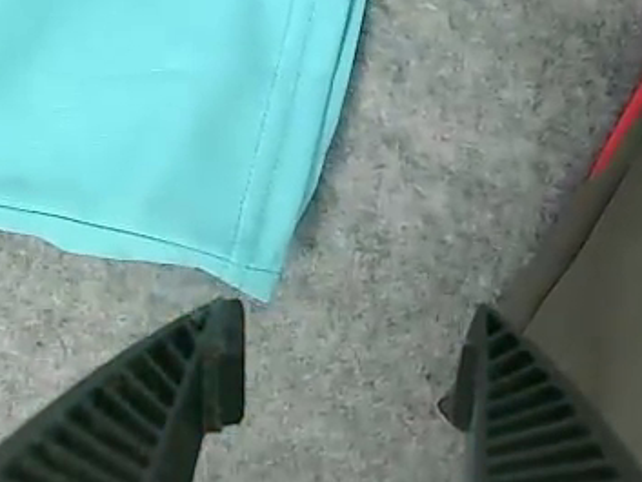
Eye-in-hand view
**Question:** Could you estimate how far pixel (x=386, y=282) is from the camera? I need it in millimetres. No need to be exact.
**Answer:** 283

**Question:** Which is nearer to us in this shot, pixel (x=568, y=461) or the teal shirt at (x=64, y=8)?
**Answer:** pixel (x=568, y=461)

**Question:** please estimate depth for pixel (x=270, y=473)
I need it in millimetres. No need to be exact.
**Answer:** 289

**Question:** please estimate depth for pixel (x=24, y=211)
I need it in millimetres. No need to be exact.
**Answer:** 264

**Question:** What is the depth value of pixel (x=431, y=444)? I need it in millimetres. No need to be exact.
**Answer:** 293

**Question:** From where this photo was taken, how far away is pixel (x=104, y=20)? I need it in millimetres. No need to be exact.
**Answer:** 259

